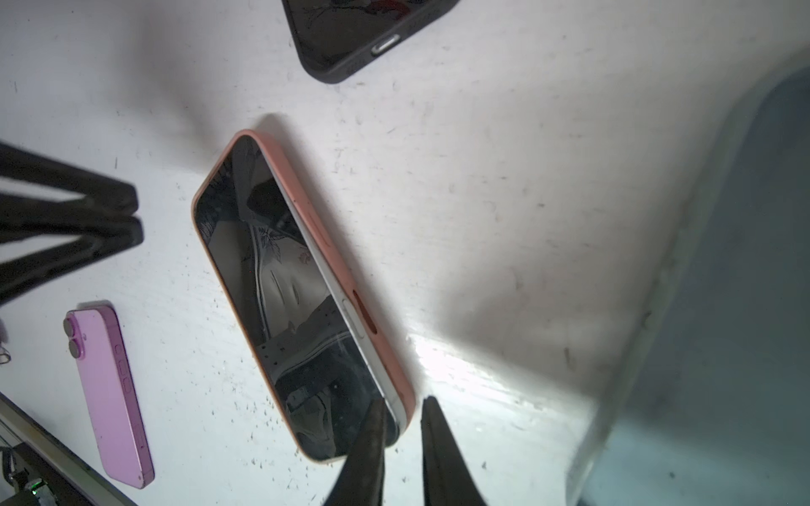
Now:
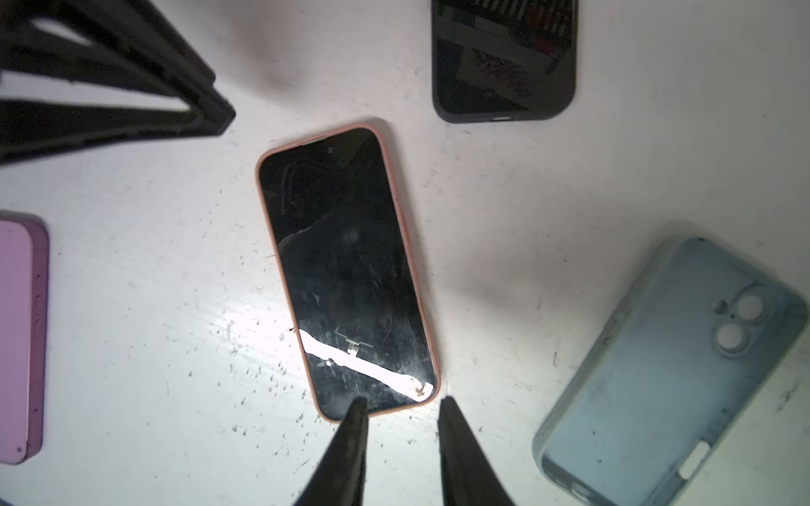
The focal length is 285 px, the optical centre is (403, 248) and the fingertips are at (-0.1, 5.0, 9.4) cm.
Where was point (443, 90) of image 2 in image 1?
[310, 47]
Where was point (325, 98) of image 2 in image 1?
[227, 120]
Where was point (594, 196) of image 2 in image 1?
[559, 91]
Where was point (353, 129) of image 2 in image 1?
[236, 141]
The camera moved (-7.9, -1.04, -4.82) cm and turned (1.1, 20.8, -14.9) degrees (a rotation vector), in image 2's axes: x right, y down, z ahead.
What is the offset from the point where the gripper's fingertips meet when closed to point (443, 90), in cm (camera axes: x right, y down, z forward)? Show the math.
Match in image 1: (310, 47)
Lens distortion: small
Corrected for the turn = (310, 47) rotated by (-1.1, -20.8, 14.9) degrees = (248, -13)
Shift in x = 248 − 443 = -195 px
Pixels from centre = 248 − 403 = -155 px
Depth = (focal length × move right − pixels from centre × move ahead) ÷ shift = (285 × (-7.9) − (-155) × (-4.82)) ÷ (-195) = (-2251.5 − 747.1) ÷ (-195) = -2998.6 ÷ (-195) = 15.4 cm
Right of the camera ≈ 2.1 cm
Down from the camera ≈ -8.0 cm
From the fingertips = (right, down, depth) − fingertips = (2.1, -8.0, 15.4) − (-0.1, 5.0, 9.4) = (2.2, -13.0, 6.0) cm
If I closed now, would that point be between the fingertips? no
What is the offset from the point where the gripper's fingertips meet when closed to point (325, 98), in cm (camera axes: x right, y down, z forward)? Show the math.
Match in image 1: (227, 120)
Lens distortion: small
Corrected for the turn = (227, 120) rotated by (-1.1, -20.8, 14.9) degrees = (99, 12)
Shift in x = 99 − 325 = -226 px
Pixels from centre = 99 − 403 = -304 px
Depth = (focal length × move right − pixels from centre × move ahead) ÷ shift = (285 × (-7.9) − (-304) × (-4.82)) ÷ (-226) = (-2251.5 − 1465.28) ÷ (-226) = -3716.78 ÷ (-226) = 16.4 cm
Right of the camera ≈ -4.6 cm
Down from the camera ≈ -8.2 cm
From the fingertips = (right, down, depth) − fingertips = (-4.6, -8.2, 16.4) − (-0.1, 5.0, 9.4) = (-4.5, -13.2, 7.0) cm
If I closed now, would that point be between the fingertips? no
